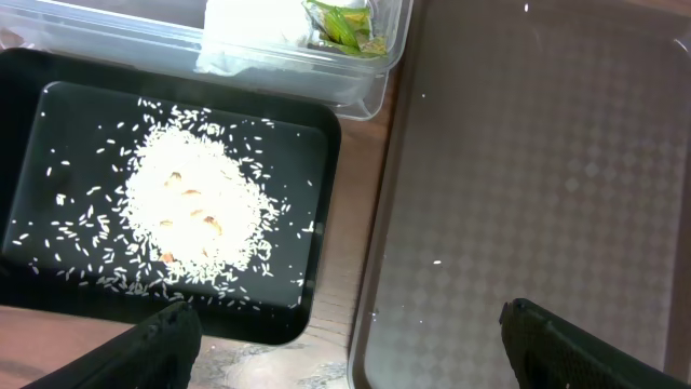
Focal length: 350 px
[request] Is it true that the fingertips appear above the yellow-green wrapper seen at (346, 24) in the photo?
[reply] No
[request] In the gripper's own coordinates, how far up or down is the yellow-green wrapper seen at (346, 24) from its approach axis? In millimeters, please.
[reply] 72 millimeters up
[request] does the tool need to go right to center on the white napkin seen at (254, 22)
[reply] No
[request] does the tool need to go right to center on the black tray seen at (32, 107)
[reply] No
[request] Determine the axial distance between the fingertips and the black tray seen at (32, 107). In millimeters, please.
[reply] 227 millimeters
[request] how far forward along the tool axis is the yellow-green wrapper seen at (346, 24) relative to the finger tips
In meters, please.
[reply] 0.165 meters
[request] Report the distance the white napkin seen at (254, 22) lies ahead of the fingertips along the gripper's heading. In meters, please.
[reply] 0.264 meters
